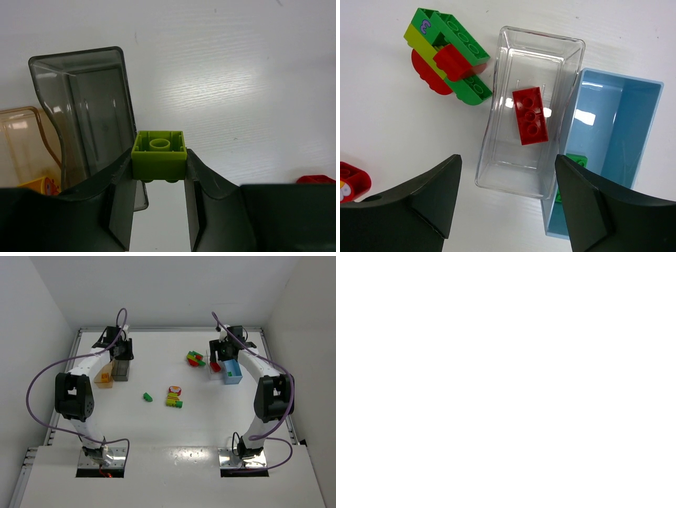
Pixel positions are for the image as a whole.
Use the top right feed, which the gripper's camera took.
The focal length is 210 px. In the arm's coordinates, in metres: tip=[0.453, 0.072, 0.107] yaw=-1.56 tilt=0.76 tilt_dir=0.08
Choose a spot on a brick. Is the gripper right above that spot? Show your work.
Brick: pixel (529, 114)
Going straight down, the gripper lands at: (514, 135)
Offset right in the image: about 0.019 m
Offset up in the image: about 0.028 m
Image right, in the arm's axes = (cos(yaw), sin(yaw)) = (cos(-1.56), sin(-1.56)) = (0.011, -1.000)
Image up, in the arm's axes = (-sin(yaw), cos(yaw)) = (1.000, 0.011)
Move = offset right * image right + offset up * image up = 0.019 * (0.011, -1.000) + 0.028 * (1.000, 0.011) = (0.028, -0.019) m
Target = tip + move = (0.453, 0.072) + (0.028, -0.019) = (0.481, 0.053) m
Length of the move = sqrt(0.028^2 + (-0.019)^2) = 0.034 m
Lined up (within 0.02 m)? 0.034 >= 0.02, so no
